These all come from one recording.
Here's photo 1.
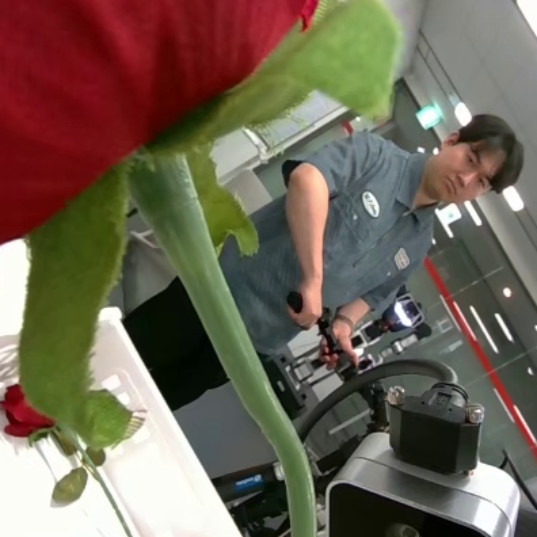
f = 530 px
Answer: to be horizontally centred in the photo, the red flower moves right.
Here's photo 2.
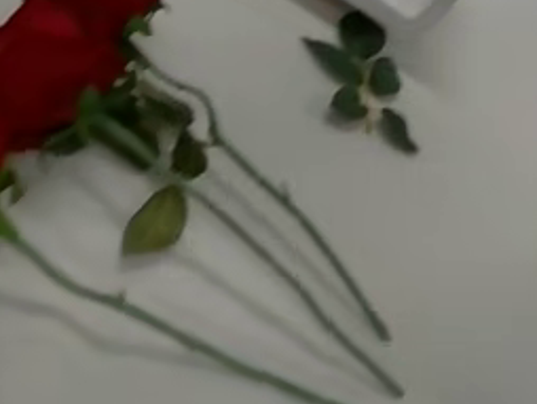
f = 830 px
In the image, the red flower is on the left.
